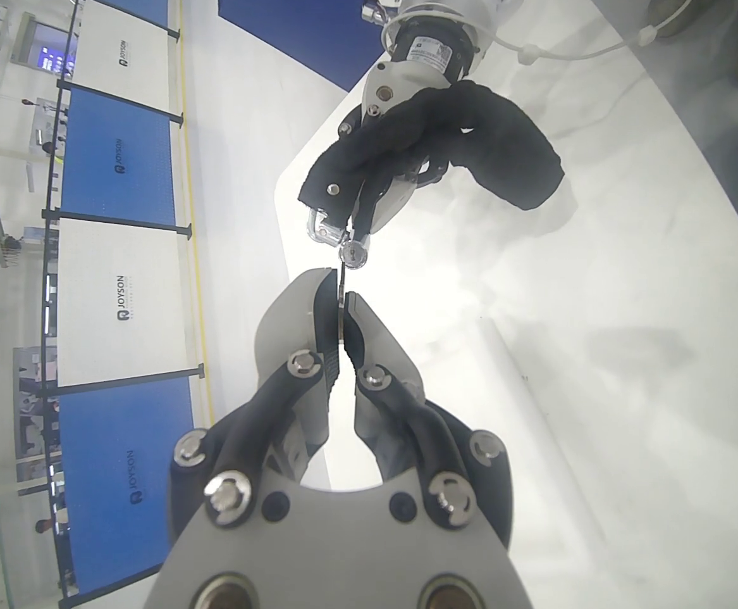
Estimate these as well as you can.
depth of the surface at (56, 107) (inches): 95
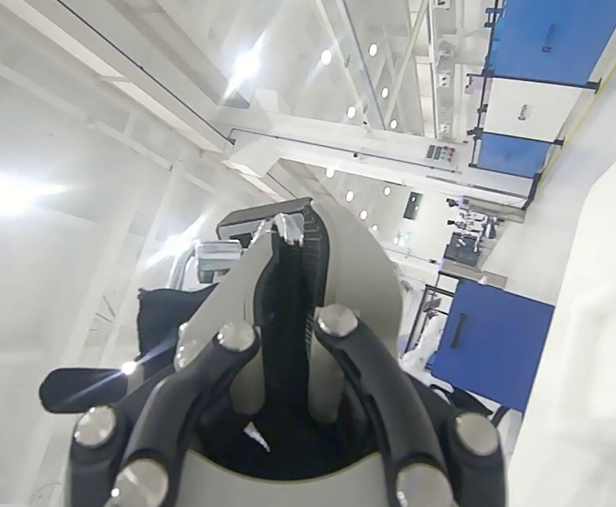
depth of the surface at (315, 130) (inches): 183
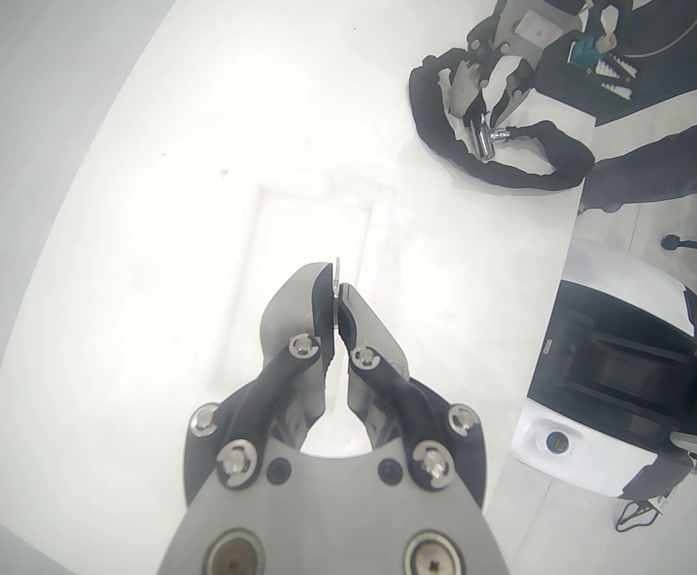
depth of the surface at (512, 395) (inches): 12
